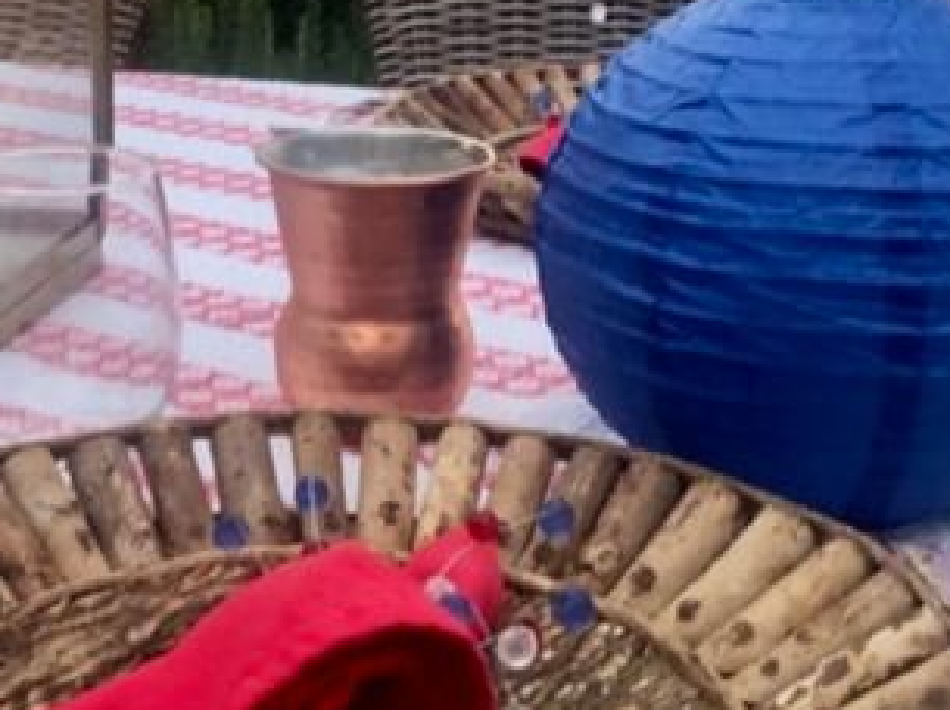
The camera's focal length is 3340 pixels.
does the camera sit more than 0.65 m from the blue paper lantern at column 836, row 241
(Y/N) Y
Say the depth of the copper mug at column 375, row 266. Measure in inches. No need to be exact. 47 in
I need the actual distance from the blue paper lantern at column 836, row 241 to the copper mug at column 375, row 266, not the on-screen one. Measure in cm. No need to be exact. 17 cm
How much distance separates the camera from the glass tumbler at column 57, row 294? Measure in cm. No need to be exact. 117 cm
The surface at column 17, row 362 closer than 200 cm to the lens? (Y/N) Y
